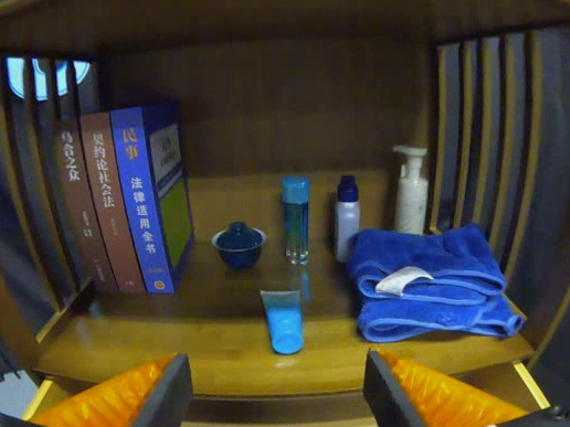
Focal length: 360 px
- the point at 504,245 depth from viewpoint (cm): 38
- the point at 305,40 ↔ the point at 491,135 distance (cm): 31
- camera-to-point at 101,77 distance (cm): 47
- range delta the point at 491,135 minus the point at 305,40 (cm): -10
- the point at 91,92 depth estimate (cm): 45
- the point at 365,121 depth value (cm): 54
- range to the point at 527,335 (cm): 30
